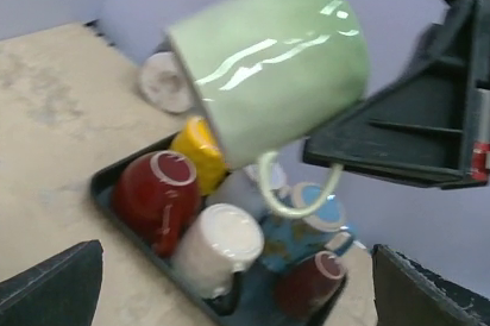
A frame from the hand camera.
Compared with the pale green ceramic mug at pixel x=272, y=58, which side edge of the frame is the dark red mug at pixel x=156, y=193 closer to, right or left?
left
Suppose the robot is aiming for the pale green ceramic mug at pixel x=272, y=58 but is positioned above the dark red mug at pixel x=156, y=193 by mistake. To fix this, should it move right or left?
right
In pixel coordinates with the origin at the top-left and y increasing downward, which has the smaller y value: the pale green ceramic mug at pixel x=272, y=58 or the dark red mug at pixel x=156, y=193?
the pale green ceramic mug
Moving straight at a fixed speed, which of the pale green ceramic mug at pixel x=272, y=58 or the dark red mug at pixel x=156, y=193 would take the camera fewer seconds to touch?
the pale green ceramic mug
